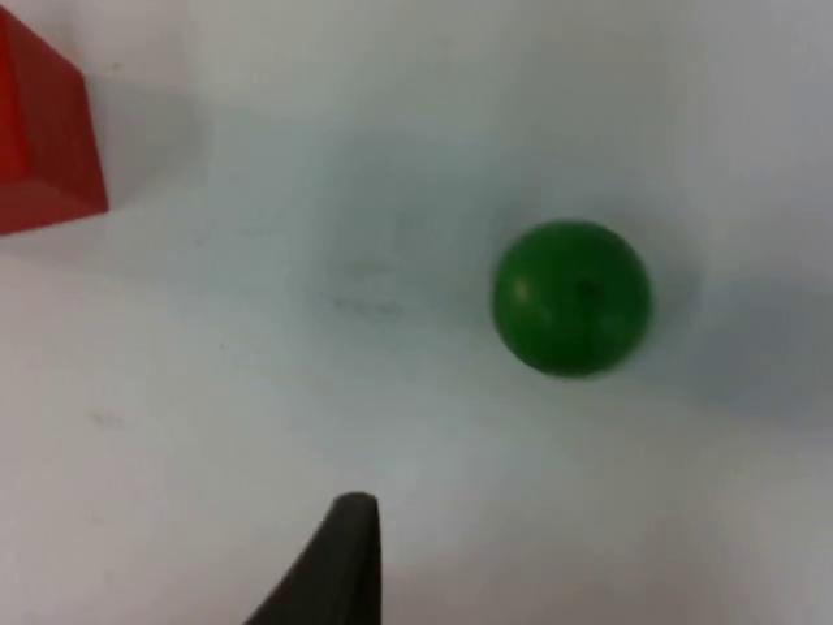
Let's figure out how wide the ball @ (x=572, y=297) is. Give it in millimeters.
45
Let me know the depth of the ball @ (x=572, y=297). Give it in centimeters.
21.2
